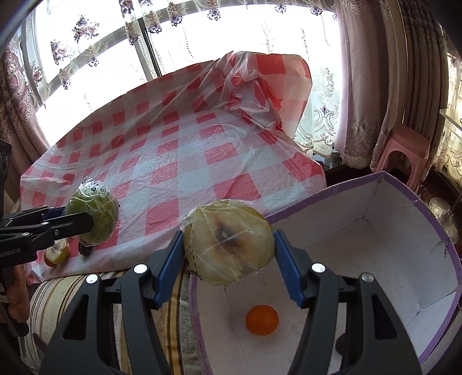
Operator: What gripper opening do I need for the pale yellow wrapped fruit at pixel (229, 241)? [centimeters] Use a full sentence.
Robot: The pale yellow wrapped fruit at pixel (229, 241) has a width of 6.0 centimeters.
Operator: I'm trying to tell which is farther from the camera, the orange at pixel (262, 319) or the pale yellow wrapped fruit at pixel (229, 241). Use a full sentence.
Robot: Between the orange at pixel (262, 319) and the pale yellow wrapped fruit at pixel (229, 241), the object deeper in the scene is the orange.
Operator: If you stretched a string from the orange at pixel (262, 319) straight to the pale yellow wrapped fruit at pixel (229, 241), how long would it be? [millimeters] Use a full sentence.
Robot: The direct distance between the orange at pixel (262, 319) and the pale yellow wrapped fruit at pixel (229, 241) works out to 148 millimeters.
